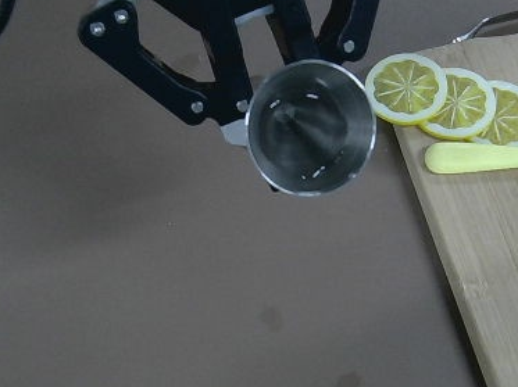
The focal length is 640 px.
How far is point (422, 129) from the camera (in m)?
0.455
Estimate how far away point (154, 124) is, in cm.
47.9
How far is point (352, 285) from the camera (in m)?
0.443
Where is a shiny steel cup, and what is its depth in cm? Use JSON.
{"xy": [308, 118], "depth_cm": 25.0}
